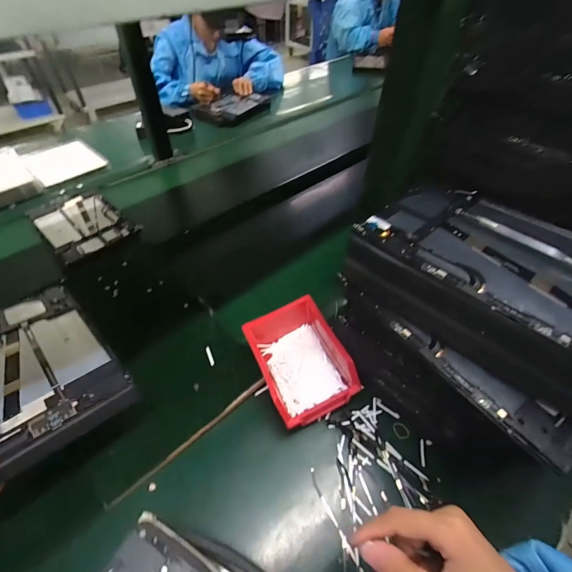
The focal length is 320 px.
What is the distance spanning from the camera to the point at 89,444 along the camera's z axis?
1.282 feet

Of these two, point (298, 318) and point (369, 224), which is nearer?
point (369, 224)

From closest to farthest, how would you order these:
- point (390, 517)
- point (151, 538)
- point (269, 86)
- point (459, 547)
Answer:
point (459, 547) < point (390, 517) < point (151, 538) < point (269, 86)

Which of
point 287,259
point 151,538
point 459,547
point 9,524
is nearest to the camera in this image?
point 459,547

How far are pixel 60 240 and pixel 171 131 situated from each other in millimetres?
528

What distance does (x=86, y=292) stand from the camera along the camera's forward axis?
1.858ft

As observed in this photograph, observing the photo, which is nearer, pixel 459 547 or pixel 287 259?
pixel 459 547

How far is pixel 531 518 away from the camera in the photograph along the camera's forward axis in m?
0.38

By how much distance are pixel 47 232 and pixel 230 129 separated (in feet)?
2.17

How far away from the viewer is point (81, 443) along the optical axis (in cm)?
38.8

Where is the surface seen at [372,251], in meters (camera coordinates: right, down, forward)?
(0.084, -0.033, 0.313)

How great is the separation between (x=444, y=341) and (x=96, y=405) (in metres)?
0.35

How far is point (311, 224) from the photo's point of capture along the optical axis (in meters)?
0.70

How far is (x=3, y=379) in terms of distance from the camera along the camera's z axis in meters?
0.35

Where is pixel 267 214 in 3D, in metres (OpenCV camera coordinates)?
(-0.043, -0.167, 0.755)

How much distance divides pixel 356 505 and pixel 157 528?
21.5cm

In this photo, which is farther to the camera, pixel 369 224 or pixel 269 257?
pixel 269 257

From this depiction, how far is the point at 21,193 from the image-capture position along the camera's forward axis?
768 mm

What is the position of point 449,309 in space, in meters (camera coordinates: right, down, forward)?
(0.143, 0.021, 0.284)

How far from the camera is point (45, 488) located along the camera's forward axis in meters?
0.36

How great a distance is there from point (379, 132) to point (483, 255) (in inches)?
6.87

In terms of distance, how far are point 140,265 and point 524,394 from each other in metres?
0.60

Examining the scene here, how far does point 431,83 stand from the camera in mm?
307
